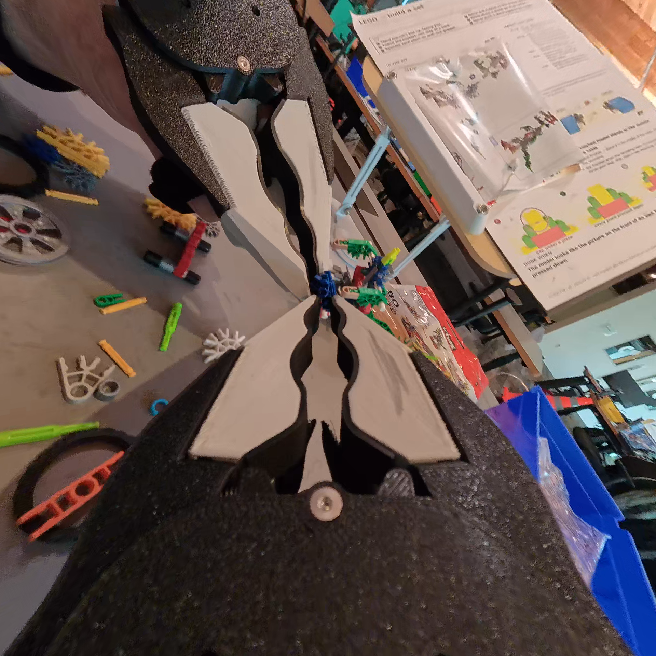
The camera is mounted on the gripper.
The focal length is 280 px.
I'd like the distance from the camera to the spot at [52, 371]. (in cm) Format: JSON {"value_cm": 13.7}
Compute the depth of the spot at [42, 423] in camera coordinates. (in cm) Format: JSON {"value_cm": 12.7}
Measure how much further back the spot at [478, 348] is relative to the spot at [460, 198]. (in cm) Format: JSON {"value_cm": 319.9}
Tell me how far it is between the spot at [52, 371] and the spot at [42, 423]. (in cm) Format: JSON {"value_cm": 2.5}
How far do you reckon the spot at [478, 348] is from the spot at [460, 198] in cm? Format: JSON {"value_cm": 367.5}
Please determine how far apart the spot at [542, 472] and the spot at [357, 93] are. (in cm) Format: JSON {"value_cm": 230.2}
Find the depth of the spot at [542, 472]. (in cm) Format: JSON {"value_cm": 35.0}
